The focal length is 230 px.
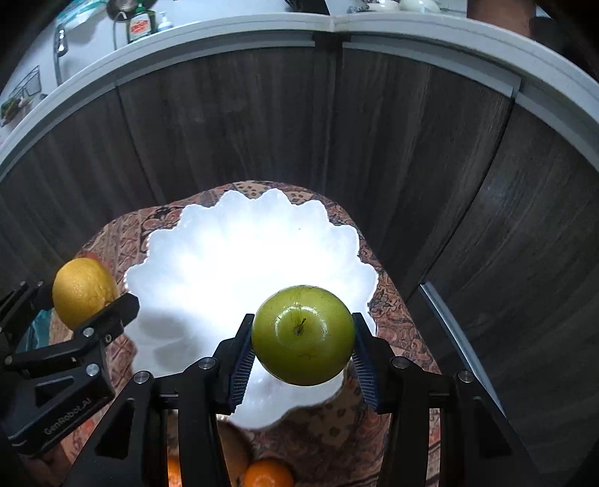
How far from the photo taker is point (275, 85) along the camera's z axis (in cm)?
37.3

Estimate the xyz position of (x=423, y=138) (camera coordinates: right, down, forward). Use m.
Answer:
(0.166, -0.165, 0.257)

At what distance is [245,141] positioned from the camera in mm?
450

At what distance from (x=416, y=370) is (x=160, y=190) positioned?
56.4 centimetres

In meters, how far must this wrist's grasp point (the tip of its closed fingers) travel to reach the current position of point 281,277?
0.166

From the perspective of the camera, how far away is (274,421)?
0.468 feet

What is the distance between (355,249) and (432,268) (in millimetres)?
174

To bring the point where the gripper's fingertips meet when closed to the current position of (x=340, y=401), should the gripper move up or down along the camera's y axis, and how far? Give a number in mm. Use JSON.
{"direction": "down", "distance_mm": 113}

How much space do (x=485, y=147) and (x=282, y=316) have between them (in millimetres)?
269

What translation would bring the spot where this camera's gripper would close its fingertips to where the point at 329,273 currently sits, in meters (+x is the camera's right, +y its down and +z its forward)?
(0.030, -0.017, 0.143)

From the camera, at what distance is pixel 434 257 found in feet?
1.043

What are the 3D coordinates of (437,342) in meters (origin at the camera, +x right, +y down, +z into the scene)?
(0.246, 0.156, 0.352)

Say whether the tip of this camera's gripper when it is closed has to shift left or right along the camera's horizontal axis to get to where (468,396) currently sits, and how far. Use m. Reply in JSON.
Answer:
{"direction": "right", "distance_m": 0.050}

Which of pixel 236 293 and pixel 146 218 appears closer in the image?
pixel 236 293

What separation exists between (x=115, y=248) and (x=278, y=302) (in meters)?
0.410

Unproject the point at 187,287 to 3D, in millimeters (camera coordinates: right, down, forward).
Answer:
(-150, 39, 271)

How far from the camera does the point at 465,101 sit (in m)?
0.167

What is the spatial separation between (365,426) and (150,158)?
1.905 feet

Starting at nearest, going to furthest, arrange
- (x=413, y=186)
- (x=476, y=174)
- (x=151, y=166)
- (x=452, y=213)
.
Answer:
(x=476, y=174)
(x=452, y=213)
(x=413, y=186)
(x=151, y=166)

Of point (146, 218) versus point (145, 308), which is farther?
point (146, 218)

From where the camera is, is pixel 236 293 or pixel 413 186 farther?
pixel 413 186

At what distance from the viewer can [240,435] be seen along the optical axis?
179 mm

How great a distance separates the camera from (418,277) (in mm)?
368

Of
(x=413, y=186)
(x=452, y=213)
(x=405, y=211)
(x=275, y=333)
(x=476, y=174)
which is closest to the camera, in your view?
(x=275, y=333)

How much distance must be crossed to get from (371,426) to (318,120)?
574mm

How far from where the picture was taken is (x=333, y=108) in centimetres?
44.9

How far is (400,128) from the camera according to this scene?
290 mm
